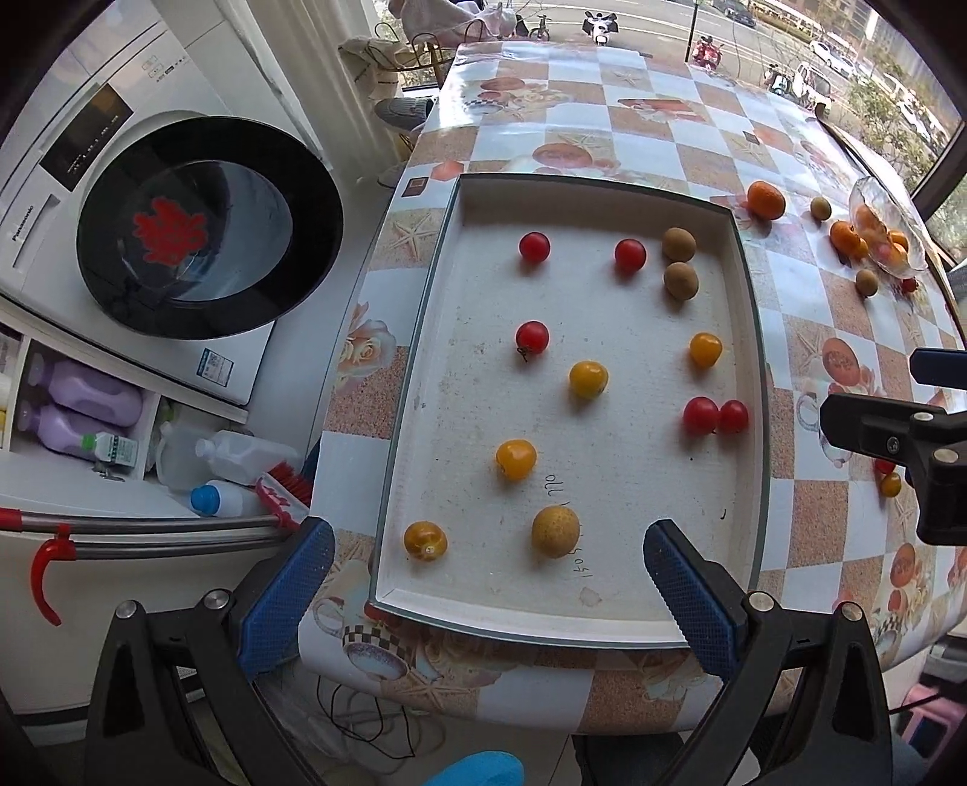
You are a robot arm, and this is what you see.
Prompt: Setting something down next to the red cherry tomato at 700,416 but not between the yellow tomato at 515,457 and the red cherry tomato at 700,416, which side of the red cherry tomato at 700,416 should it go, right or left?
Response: right

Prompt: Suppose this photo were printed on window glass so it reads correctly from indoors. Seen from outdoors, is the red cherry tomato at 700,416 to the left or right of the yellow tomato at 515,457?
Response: left

